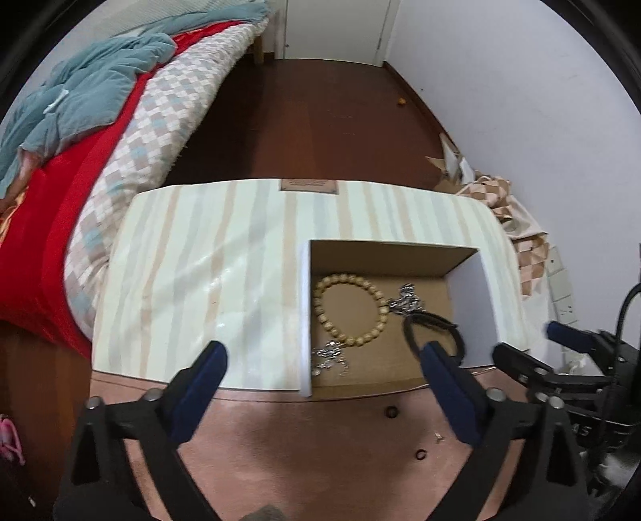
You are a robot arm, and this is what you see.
between point 221,285 and point 307,435 which is further from camera -> point 221,285
Could you work out the distance between point 406,404 and point 349,293? Use m. Round it. Leave out the unit. -> 0.13
Is point 406,404 more remote from the camera than point 497,291? (yes/no) -> no
Range to point 245,283? Use m. Round it. Leave out the unit. -> 0.24
Is it more than 0.4 m from the camera to point 349,293? (yes/no) -> no
Straight-line distance, point 307,435 to point 497,291? Use m. Round it. Leave out the unit. -> 0.29
